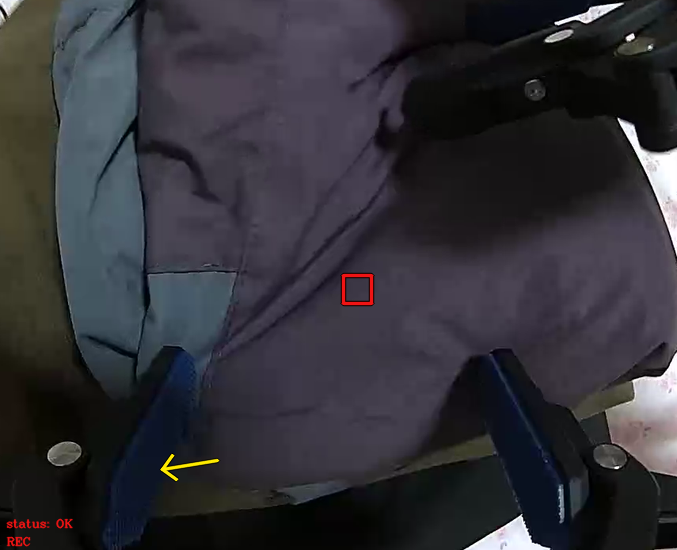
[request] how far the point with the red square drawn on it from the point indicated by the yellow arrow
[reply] 6.0 cm.
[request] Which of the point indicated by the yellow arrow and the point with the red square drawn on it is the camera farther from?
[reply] The point with the red square drawn on it.
